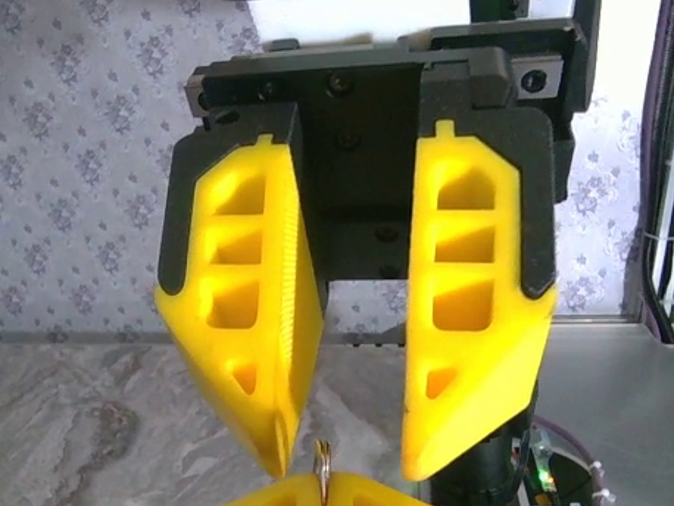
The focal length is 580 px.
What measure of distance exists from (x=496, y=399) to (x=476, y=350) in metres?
0.01

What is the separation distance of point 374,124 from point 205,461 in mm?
474

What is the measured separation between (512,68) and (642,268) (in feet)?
2.16

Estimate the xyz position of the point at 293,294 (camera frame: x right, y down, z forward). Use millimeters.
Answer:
(-9, 9, 119)

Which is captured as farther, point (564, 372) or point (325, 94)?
point (564, 372)

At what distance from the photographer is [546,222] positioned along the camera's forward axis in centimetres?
10.7

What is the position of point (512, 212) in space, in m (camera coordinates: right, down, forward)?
(0.033, -0.007, 0.109)

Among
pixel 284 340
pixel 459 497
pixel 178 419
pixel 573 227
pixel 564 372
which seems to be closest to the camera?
pixel 284 340

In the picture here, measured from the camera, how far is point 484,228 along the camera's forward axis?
109 millimetres

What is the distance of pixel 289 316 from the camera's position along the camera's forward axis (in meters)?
0.11

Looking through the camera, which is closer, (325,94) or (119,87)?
(325,94)

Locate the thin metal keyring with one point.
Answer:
(323,465)

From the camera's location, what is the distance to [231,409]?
101 millimetres

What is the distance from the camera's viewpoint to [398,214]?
6.23 inches

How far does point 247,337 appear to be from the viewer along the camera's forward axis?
4.16 inches

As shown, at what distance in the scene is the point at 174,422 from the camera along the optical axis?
0.59m

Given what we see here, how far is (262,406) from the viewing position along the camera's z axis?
3.92 inches

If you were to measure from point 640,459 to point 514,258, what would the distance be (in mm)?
501
